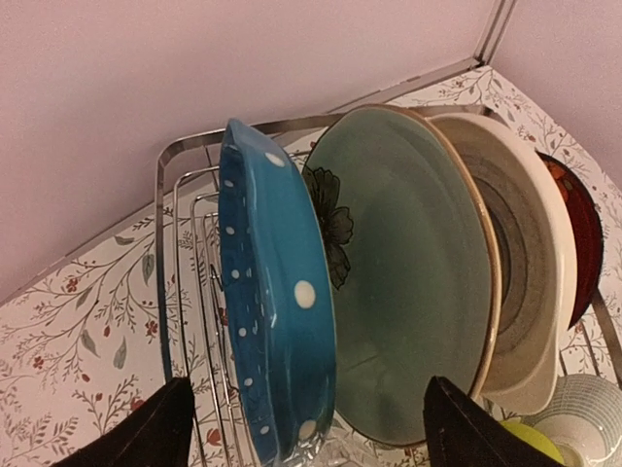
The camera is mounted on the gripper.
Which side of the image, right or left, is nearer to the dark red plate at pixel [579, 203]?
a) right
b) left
a) right
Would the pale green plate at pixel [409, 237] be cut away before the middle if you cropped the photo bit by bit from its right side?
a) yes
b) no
a) yes
